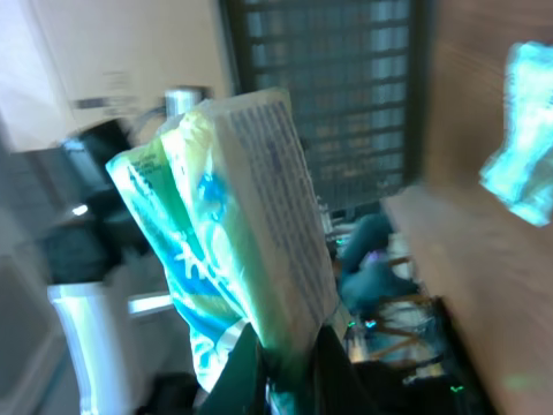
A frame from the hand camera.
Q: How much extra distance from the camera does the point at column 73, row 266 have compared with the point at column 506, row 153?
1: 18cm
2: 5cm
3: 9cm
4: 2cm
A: 3: 9cm
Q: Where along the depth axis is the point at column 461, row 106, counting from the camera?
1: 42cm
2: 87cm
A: 1: 42cm
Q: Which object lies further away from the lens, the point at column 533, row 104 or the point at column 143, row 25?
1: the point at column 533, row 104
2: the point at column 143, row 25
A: 2: the point at column 143, row 25
